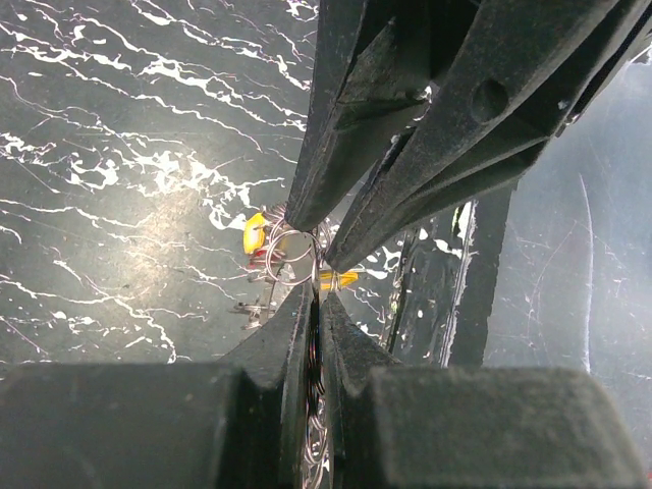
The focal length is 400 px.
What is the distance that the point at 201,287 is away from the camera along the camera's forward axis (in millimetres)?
387

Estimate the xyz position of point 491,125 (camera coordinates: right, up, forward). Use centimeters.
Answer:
(3.9, 2.8, 9.0)

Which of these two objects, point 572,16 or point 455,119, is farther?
point 455,119

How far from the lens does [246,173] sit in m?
0.422

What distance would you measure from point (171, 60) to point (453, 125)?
1.346 feet

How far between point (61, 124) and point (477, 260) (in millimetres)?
477

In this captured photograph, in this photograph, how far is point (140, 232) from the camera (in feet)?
1.241

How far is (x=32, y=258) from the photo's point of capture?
346mm

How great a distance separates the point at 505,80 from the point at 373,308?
1.232 ft

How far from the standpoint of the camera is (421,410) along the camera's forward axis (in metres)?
0.031

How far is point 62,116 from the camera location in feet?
1.228

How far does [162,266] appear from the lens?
1.246 ft

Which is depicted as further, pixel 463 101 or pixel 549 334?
pixel 549 334

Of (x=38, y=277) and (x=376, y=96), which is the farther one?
(x=38, y=277)

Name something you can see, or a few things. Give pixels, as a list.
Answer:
- silvery keyring [315, 267]
- yellow key [253, 232]

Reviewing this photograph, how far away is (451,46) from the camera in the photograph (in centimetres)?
12.4

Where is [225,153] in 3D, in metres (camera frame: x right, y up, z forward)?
(-0.097, 0.099, 0.419)

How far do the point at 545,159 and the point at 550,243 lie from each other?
0.411ft
